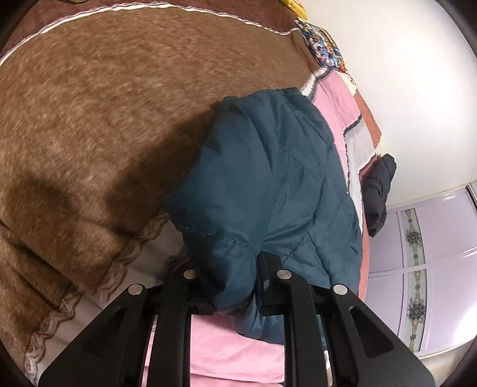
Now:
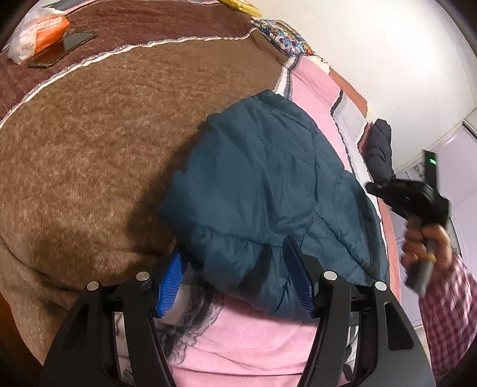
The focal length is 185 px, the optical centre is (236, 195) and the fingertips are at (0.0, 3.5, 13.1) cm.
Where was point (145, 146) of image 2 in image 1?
[148, 110]
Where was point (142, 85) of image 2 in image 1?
[166, 45]
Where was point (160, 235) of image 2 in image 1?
[137, 214]
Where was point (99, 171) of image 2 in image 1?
[90, 125]
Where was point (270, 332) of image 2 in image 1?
[225, 341]
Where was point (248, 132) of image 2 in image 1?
[269, 127]
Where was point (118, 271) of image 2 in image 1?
[82, 246]
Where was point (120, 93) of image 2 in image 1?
[140, 46]
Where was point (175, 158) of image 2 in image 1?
[176, 133]
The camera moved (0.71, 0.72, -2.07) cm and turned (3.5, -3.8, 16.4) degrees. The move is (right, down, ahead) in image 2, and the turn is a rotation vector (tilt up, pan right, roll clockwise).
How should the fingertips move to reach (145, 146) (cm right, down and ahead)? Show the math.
In image 1: (148, 110)
Lens distortion: too large to triangulate
Estimated depth ≈ 17.3 cm
Right of the camera ≈ -9.6 cm
Down from the camera ≈ -5.2 cm
Offset = (right, down, depth) - fingertips = (-9.6, -5.2, 17.3) - (0.0, 3.5, 13.1) = (-9.6, -8.7, 4.2) cm
Would the fingertips close on that exact spot? no
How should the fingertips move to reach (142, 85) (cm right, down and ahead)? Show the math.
In image 1: (166, 45)
Lens distortion: too large to triangulate
Estimated depth ≈ 19.6 cm
Right of the camera ≈ -12.9 cm
Down from the camera ≈ -15.1 cm
Offset = (right, down, depth) - fingertips = (-12.9, -15.1, 19.6) - (0.0, 3.5, 13.1) = (-12.9, -18.6, 6.5) cm
Would the fingertips close on that exact spot? no
